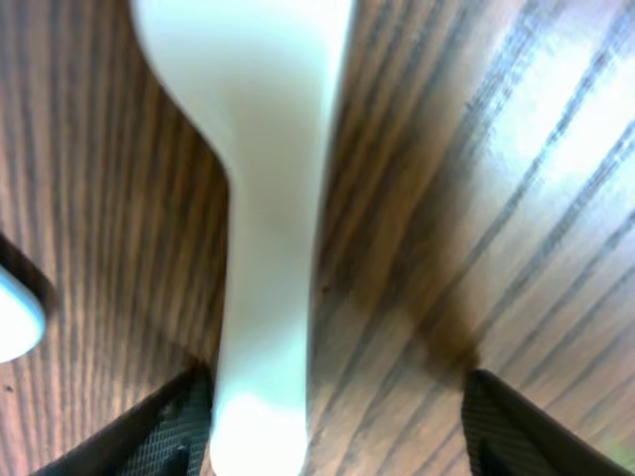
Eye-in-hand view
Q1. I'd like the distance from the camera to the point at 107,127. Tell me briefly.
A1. 2.4 inches or so.

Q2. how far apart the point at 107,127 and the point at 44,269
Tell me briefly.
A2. About 1.3 inches apart.

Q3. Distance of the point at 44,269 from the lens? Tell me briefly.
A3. Estimated at 3.0 inches.

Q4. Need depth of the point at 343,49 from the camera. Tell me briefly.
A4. I'd say 2.1 inches.

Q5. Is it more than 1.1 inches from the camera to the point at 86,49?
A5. yes

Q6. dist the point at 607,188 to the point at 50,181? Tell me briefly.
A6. Estimated: 3.4 inches.

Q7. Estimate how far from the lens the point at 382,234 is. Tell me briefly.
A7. Approximately 2.9 inches.

